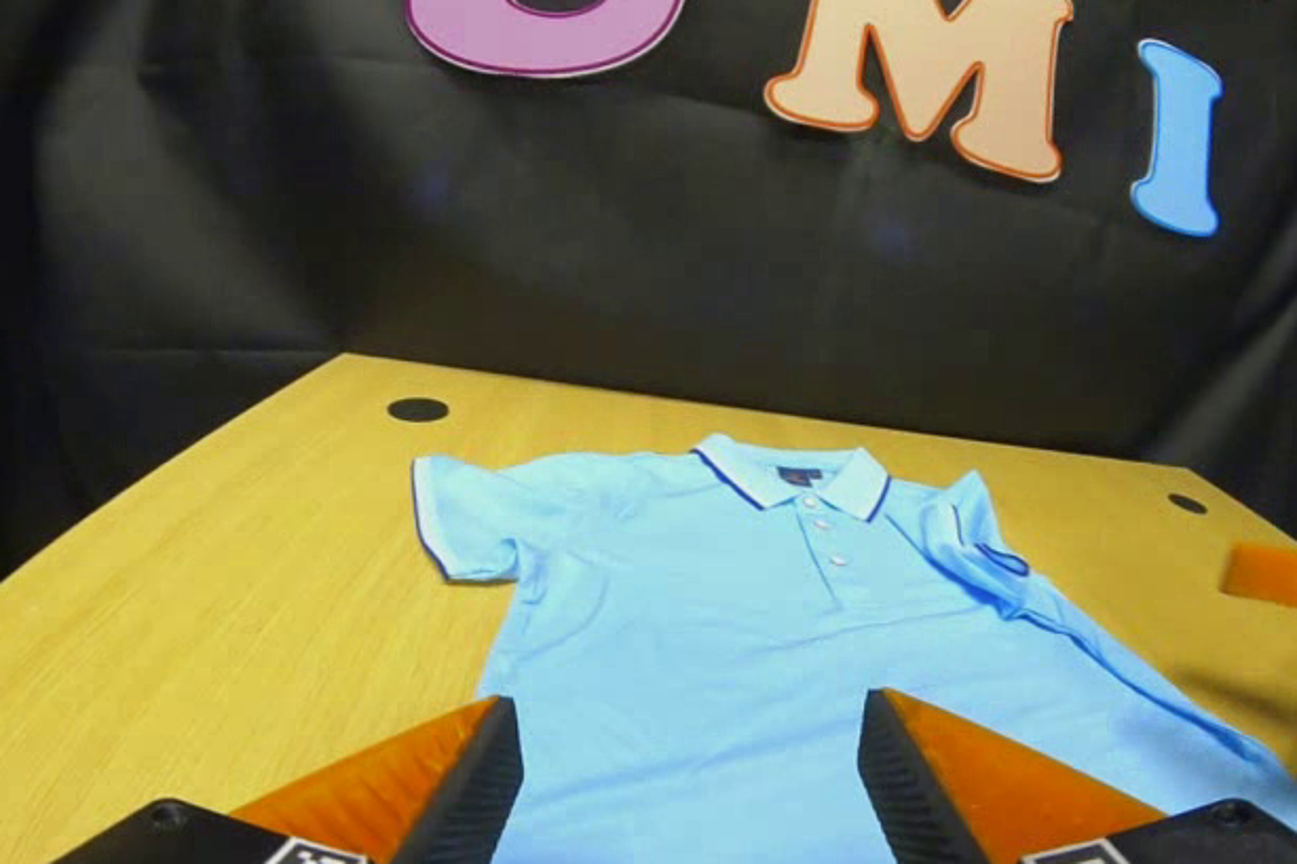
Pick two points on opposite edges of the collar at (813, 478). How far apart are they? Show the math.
True size ≈ 13.8 cm
Opposite edges: (710, 466), (887, 488)
Size in the image = √((887 − 710)² + (488 − 466)²) = 178 px
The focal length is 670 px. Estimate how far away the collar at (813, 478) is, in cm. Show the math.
Depth = focal length × true size / size in the image = 670 × 13.8 / 178 = 51.9 cm
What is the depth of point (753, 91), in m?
0.54
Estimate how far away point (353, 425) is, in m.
0.46
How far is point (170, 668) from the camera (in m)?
0.19
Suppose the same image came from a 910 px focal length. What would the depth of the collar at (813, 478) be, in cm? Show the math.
Depth = focal length × true size / size in the image = 910 × 13.8 / 178 = 70.6 cm
